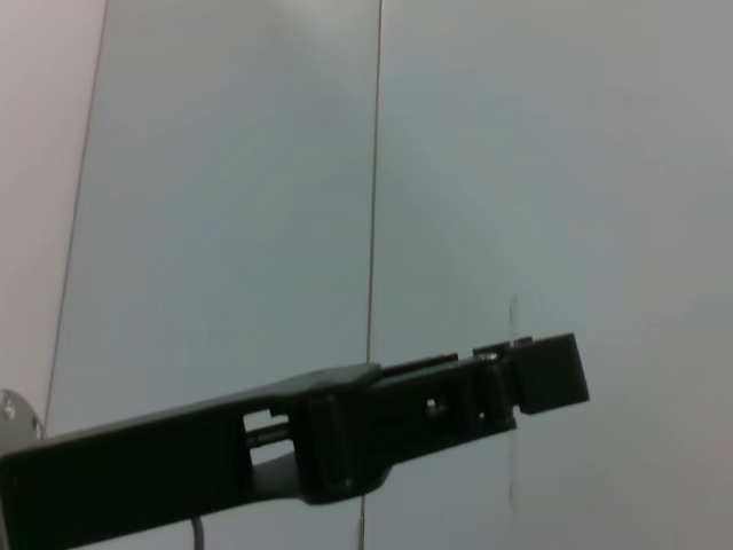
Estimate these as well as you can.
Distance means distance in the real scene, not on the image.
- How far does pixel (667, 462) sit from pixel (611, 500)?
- Close to 43 mm.
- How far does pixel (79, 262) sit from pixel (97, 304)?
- Close to 66 mm.
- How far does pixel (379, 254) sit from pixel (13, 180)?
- Close to 443 mm.
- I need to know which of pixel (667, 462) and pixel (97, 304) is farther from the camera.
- Pixel (97, 304), it's more distant.
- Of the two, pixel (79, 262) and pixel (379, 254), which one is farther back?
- Farther: pixel (79, 262)
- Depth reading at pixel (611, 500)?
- Roughly 453 mm.
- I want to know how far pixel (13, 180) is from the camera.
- Pixel (13, 180) sits about 764 mm away.
